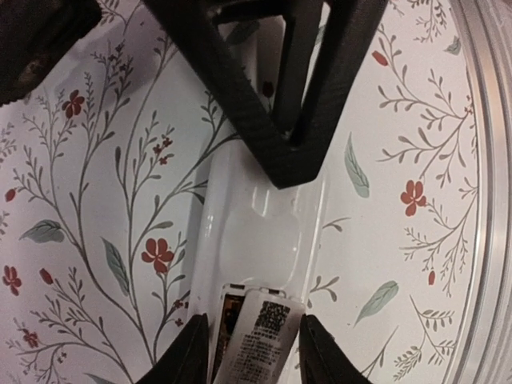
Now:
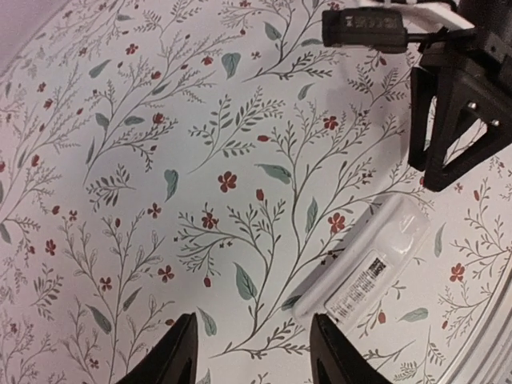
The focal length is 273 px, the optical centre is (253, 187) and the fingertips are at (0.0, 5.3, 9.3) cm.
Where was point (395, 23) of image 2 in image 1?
out of view
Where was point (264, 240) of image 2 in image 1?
[90, 333]
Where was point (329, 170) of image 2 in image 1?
[101, 180]
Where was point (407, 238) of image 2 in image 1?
[287, 221]
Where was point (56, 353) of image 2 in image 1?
out of view
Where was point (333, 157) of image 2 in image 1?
[96, 155]
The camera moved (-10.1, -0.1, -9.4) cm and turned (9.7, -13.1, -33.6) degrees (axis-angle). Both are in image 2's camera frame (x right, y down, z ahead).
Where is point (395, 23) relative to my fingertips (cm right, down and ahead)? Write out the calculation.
In image 1: out of view, so can't triangulate
Depth ≈ 12.4 cm
Right of the camera ≈ 8.2 cm
Down from the camera ≈ -9.5 cm
Offset = (right, down, depth) - fingertips = (8.2, -9.5, 12.4) - (0.0, 5.3, 9.3) = (8.2, -14.8, 3.1) cm
Between the fingers? no
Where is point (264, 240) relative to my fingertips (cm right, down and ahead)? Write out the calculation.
In image 1: (90, 333)
Lens distortion: too large to triangulate
Depth ≈ 21.4 cm
Right of the camera = (x - centre x) · depth / focal length = (264 - 253) · 21.4 / 273 = 0.9 cm
Down from the camera = (y - centre y) · depth / focal length = (240 - 187) · 21.4 / 273 = 4.2 cm
Offset = (right, down, depth) - fingertips = (0.9, 4.2, 21.4) - (0.0, 5.3, 9.3) = (0.9, -1.1, 12.1) cm
Between the fingers? no
